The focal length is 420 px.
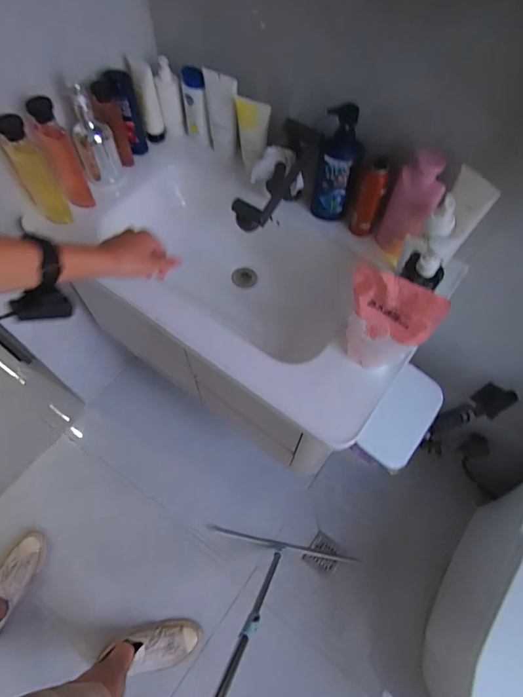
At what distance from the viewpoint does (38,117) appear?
72.7 cm

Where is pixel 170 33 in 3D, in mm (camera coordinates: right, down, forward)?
(-186, -642, 859)

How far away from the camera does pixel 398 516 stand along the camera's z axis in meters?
1.65

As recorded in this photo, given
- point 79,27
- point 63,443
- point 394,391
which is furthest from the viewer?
point 63,443

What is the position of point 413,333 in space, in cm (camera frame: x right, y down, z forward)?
(22.6, -2.3, 62.8)

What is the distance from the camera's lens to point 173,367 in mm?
1245

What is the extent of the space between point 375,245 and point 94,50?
0.73 metres

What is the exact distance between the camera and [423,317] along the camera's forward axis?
0.60 metres

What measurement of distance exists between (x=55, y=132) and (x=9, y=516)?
1.29 meters

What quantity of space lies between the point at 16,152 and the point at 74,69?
343mm

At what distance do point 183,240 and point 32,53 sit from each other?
19.68 inches

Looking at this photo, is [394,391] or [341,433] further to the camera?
[394,391]

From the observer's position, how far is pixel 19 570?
50.35 inches

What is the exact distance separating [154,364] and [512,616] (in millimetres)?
1204

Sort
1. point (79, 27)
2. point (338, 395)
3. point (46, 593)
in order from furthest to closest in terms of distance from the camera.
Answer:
point (46, 593) → point (79, 27) → point (338, 395)

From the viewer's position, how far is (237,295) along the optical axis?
3.359 feet

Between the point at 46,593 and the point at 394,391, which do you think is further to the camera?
the point at 46,593

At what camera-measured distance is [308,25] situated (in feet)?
2.64

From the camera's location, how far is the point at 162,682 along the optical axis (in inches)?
49.35

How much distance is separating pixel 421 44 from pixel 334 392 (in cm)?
65.5

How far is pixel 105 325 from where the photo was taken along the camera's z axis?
3.899ft

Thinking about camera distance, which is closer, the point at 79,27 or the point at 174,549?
the point at 79,27

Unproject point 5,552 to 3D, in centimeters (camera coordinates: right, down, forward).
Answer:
(-85.1, 67.9, 140.4)
